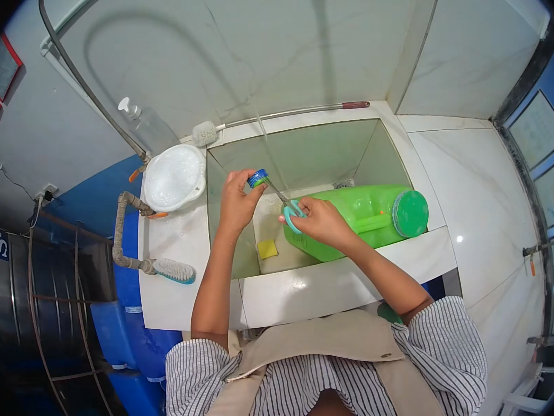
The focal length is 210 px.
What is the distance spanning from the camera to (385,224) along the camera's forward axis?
0.45 meters

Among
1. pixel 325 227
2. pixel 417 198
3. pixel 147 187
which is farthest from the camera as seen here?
pixel 147 187

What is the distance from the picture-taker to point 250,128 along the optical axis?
64.4 centimetres

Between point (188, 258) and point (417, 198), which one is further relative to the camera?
point (188, 258)

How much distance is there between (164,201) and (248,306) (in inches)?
13.61

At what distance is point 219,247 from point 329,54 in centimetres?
54.9

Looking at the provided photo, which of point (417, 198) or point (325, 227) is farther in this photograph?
point (417, 198)

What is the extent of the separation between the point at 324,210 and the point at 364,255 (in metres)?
0.10

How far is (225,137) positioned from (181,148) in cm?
15.2

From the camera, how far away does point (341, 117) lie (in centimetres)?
61.3

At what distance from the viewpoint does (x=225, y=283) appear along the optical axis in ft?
1.16

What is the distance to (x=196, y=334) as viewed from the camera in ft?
1.09

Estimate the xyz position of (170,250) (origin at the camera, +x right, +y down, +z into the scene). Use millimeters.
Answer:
(-297, 117, 535)

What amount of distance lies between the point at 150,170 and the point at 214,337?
1.570ft

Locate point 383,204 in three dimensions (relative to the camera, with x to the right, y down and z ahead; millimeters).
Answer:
(267, -9, 487)

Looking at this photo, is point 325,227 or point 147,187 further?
point 147,187

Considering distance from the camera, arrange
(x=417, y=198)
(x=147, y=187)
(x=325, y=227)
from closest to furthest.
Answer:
(x=325, y=227), (x=417, y=198), (x=147, y=187)

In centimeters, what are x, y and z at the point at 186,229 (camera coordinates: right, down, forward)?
(-25.2, 6.0, 55.3)

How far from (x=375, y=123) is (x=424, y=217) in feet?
1.19

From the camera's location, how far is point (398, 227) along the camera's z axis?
0.46 meters

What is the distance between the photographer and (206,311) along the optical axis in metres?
0.34

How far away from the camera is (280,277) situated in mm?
487

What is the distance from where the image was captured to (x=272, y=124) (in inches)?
25.41
